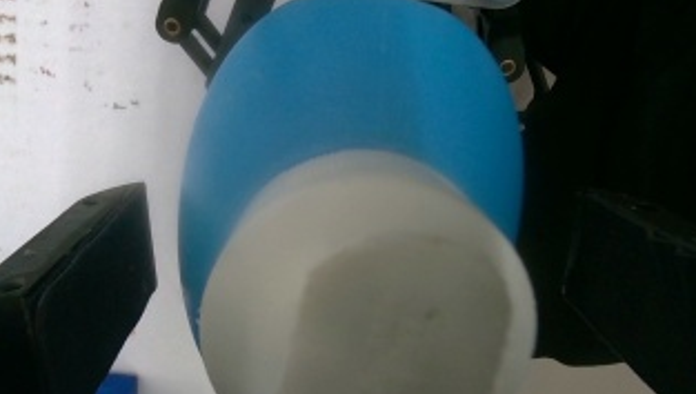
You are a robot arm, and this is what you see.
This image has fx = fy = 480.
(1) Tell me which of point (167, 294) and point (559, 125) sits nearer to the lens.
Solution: point (167, 294)
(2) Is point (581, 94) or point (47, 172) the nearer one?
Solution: point (47, 172)
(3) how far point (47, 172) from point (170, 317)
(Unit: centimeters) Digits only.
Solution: 11.8
